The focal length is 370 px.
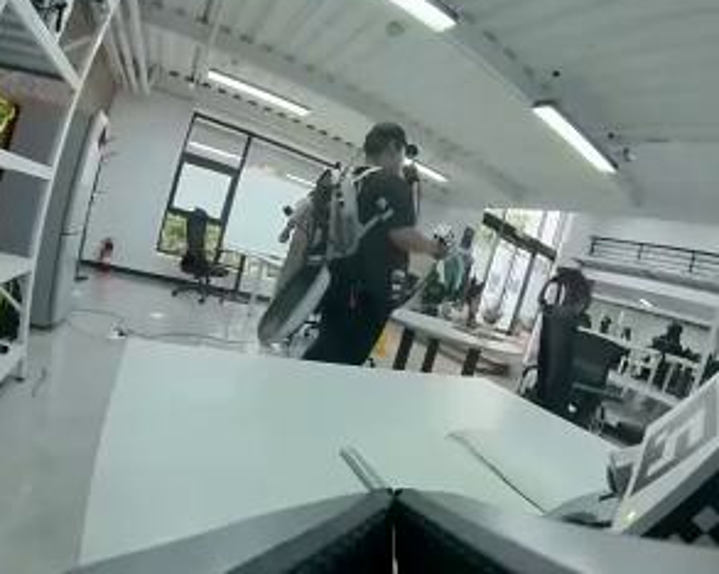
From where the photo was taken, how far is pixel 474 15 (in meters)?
2.205

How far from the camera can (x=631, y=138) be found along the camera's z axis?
280.4 centimetres

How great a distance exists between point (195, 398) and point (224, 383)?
0.066 metres

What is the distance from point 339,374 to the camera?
2.118 ft

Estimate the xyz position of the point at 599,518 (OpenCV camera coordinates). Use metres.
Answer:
(0.142, 0.138, 0.170)

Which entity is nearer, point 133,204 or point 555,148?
point 555,148

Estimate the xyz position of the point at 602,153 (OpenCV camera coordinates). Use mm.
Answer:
(2058, -1186, 2734)

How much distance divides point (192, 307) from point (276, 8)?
306.6 cm

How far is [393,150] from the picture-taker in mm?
1651

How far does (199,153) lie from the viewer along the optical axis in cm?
464.0

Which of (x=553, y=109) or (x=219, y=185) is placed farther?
(x=219, y=185)

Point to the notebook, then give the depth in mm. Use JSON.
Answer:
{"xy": [548, 464], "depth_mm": 443}

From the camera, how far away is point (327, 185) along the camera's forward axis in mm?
1648

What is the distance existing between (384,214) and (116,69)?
4.339m

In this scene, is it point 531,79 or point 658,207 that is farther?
point 658,207

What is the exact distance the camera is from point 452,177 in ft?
15.258

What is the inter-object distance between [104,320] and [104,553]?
3158 mm

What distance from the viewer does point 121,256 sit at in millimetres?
4527
